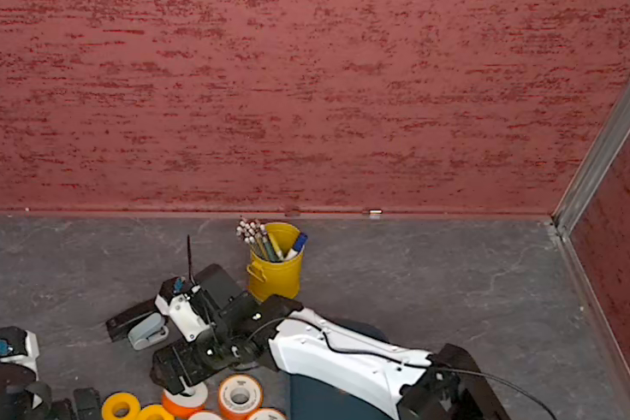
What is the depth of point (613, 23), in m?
0.959
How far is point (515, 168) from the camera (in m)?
1.187
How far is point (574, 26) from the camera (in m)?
0.963
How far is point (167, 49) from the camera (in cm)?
98.5
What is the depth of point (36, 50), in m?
0.993
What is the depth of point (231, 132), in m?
1.111
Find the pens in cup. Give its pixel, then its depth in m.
(252, 232), 0.978 m
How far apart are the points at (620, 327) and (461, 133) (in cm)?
44.8
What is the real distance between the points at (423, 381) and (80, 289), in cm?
70.9
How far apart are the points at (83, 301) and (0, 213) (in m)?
0.311
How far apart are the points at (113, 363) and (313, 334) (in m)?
0.464
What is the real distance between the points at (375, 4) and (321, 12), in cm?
8.0
